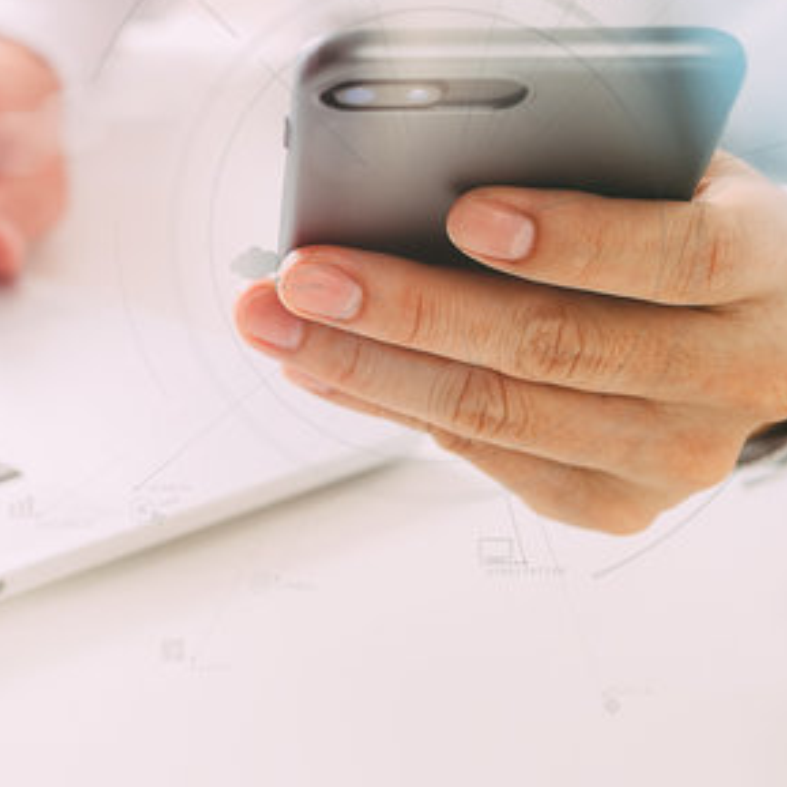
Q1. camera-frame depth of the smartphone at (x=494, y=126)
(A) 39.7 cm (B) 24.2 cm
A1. (A)

